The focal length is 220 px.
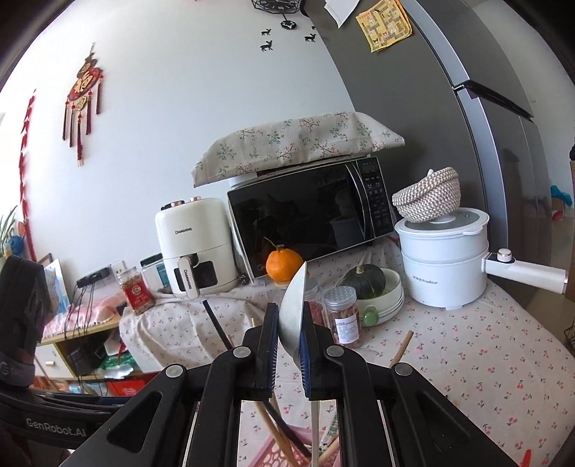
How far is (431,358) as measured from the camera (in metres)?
0.29

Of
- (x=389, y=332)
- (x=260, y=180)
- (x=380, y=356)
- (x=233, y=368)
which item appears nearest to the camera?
(x=233, y=368)

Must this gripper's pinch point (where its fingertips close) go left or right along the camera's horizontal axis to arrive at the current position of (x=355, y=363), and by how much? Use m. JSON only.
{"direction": "right", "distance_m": 0.023}

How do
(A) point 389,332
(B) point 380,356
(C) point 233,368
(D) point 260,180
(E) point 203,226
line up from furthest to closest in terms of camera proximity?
1. (E) point 203,226
2. (D) point 260,180
3. (A) point 389,332
4. (B) point 380,356
5. (C) point 233,368

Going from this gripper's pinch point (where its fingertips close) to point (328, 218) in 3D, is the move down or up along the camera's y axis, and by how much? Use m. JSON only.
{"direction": "up", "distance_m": 0.129}

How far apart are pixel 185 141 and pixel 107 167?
41.5cm

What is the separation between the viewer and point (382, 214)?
61.0cm

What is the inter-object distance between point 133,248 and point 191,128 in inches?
22.51

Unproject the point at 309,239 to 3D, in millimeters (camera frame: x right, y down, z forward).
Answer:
(55, -35, 595)

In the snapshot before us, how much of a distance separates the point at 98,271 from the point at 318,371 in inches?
43.99

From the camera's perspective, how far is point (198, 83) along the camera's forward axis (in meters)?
0.72

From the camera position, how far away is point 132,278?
0.59 meters

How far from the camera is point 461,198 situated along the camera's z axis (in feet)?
1.60

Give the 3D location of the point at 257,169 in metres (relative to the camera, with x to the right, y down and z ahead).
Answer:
(-0.076, -0.202, 0.503)

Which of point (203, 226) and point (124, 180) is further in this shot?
point (124, 180)

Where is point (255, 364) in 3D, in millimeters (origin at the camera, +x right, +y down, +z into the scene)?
(-13, 42, 75)

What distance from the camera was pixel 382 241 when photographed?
688mm

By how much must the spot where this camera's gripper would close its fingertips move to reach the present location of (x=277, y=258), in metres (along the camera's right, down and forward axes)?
(-0.025, -0.024, 0.347)

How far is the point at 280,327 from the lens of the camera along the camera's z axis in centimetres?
10.7

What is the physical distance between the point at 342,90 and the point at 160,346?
1.26m

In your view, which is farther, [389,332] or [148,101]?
[148,101]

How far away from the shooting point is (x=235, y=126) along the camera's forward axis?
0.80 metres

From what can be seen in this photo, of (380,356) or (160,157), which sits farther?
(160,157)

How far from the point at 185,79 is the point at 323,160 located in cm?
80.3

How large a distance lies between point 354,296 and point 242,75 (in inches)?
39.63

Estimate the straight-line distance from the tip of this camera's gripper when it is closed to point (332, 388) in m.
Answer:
0.07

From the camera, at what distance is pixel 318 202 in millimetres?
578
